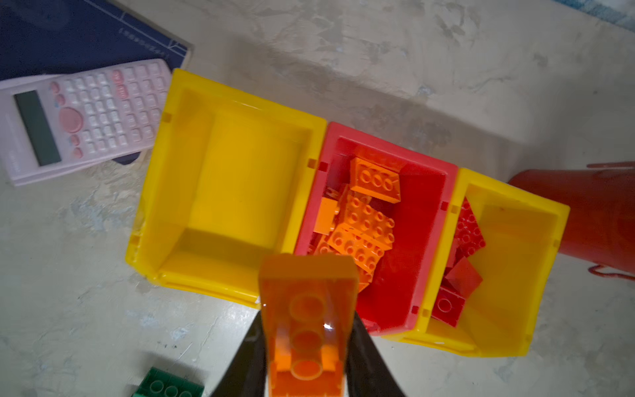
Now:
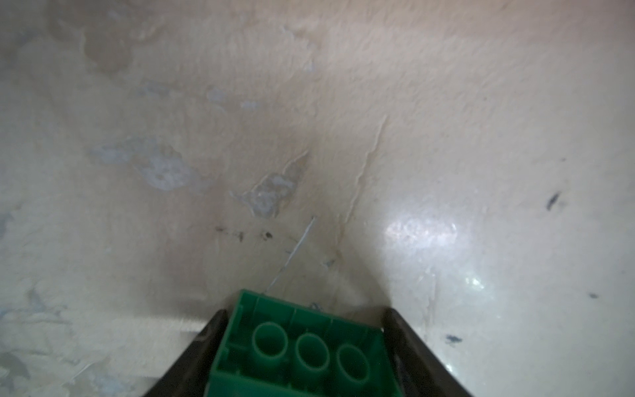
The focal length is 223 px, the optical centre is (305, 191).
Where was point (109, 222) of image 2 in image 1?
[118, 334]
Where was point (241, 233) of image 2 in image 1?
[165, 344]
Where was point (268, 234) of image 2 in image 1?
[175, 345]
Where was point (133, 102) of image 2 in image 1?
[144, 299]
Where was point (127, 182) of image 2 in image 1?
[132, 321]
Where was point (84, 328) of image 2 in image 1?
[81, 378]
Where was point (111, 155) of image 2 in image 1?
[130, 312]
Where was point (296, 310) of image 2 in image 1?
[177, 376]
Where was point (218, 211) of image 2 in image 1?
[160, 335]
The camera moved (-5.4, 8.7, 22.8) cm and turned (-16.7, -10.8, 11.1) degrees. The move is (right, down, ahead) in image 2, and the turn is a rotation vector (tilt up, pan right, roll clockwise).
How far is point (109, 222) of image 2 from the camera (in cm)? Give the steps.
In image 1: (118, 334)
Lens distortion: small, but non-square pixels can throw off triangulation
Depth ~ 8.6 cm
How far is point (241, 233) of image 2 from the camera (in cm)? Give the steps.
In image 1: (165, 344)
Lens distortion: small, but non-square pixels can throw off triangulation
Depth ~ 8.6 cm
